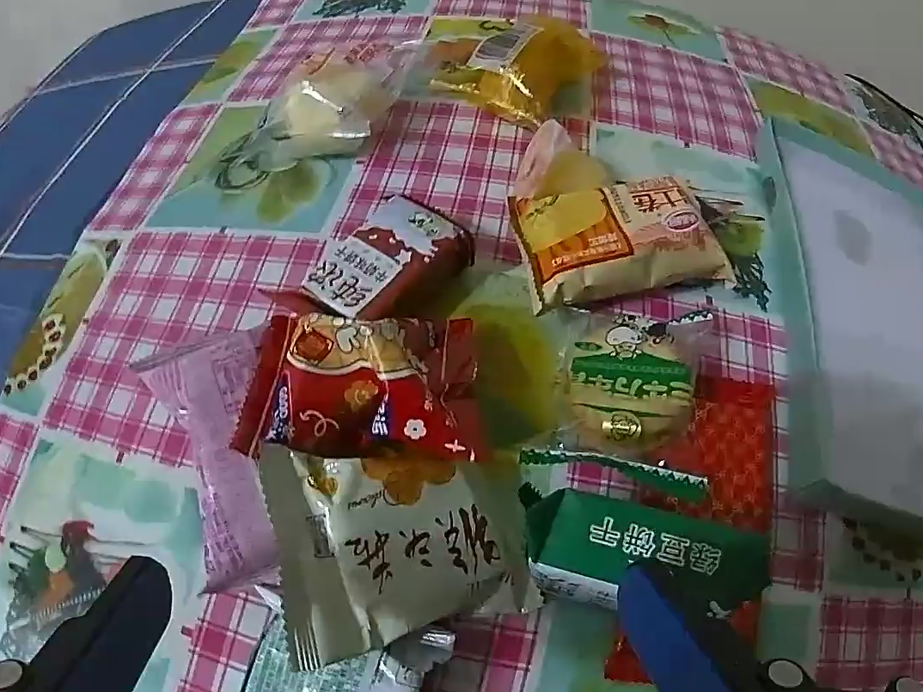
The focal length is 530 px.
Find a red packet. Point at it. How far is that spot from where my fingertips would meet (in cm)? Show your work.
Where the fingertips would meet: at (391, 547), depth ≈ 13.1 cm
Red packet: at (339, 388), depth ≈ 16.2 cm
Forward = object depth − fingertip depth = 16.2 − 13.1 = 3.1 cm
Right of the fingertips ≈ -1.6 cm
Down from the fingertips ≈ -4.2 cm
Straight-line distance = √(forward² + right² + down²) = √(3.1² + (-1.6)² + (-4.2)²) = 5.5 cm
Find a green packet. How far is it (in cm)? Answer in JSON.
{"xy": [583, 539], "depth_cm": 13.3}
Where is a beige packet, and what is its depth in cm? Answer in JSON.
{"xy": [387, 542], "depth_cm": 14.9}
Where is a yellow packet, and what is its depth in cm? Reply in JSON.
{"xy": [511, 73], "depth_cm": 23.1}
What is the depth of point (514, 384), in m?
0.204
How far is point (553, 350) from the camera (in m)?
0.208
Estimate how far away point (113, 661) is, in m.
0.072
